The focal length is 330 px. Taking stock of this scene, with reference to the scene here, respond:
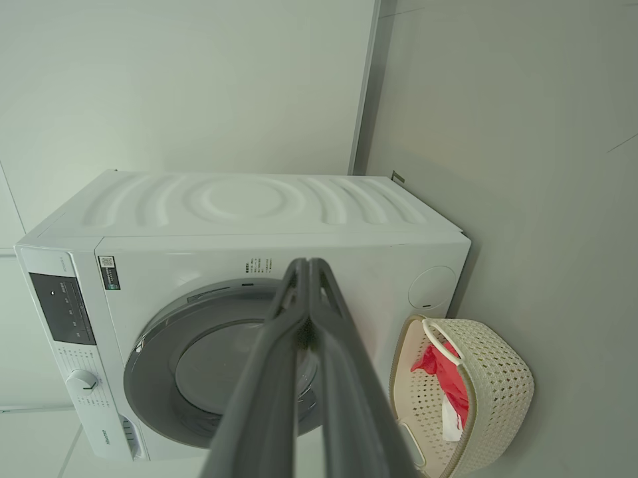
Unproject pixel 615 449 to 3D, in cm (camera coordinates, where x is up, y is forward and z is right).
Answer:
(-25.6, 38.4, 36.3)

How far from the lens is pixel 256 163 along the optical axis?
1.02m

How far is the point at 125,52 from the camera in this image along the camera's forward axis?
786 mm

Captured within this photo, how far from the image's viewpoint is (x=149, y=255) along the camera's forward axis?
1.728ft

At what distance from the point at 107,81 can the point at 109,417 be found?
0.81 meters

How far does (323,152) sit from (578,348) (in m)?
0.82

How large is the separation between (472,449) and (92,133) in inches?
43.96

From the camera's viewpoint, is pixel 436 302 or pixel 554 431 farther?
pixel 436 302

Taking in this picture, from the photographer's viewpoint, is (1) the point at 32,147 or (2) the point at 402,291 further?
(1) the point at 32,147

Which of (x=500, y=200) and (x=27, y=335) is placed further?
(x=27, y=335)

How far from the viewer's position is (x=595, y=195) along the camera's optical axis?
453mm

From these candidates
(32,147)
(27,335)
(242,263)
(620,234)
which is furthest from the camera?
(27,335)

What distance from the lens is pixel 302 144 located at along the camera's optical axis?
3.393 feet

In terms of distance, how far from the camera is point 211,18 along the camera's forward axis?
0.80 meters

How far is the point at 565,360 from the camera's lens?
0.47 metres

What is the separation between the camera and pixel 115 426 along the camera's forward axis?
0.66m

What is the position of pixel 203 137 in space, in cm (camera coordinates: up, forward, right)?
(29.0, 94.2, -33.4)

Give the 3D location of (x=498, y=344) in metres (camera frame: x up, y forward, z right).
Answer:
(-0.177, 0.549, 0.297)

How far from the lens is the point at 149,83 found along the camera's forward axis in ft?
2.73

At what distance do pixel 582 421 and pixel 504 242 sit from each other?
29.3 cm

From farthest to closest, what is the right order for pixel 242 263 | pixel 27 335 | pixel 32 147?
pixel 27 335 > pixel 32 147 > pixel 242 263

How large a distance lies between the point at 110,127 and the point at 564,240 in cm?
104.8

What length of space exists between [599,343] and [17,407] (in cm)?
222.0
